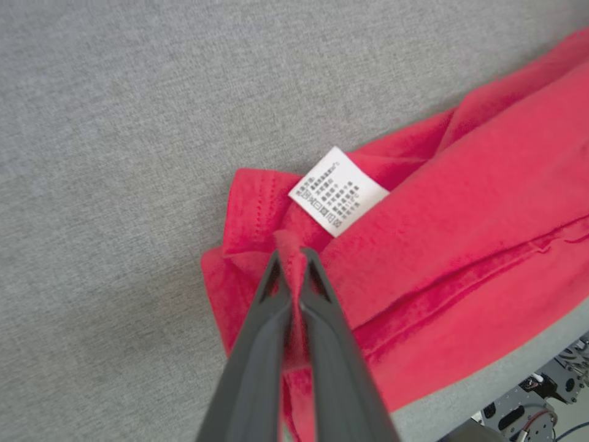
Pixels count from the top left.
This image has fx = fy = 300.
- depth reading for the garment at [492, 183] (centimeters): 15
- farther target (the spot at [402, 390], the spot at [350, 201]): spot at [402, 390]
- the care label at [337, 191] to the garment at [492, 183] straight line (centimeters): 8
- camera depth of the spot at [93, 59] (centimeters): 13
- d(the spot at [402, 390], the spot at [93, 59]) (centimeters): 22
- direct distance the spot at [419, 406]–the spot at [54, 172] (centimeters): 23
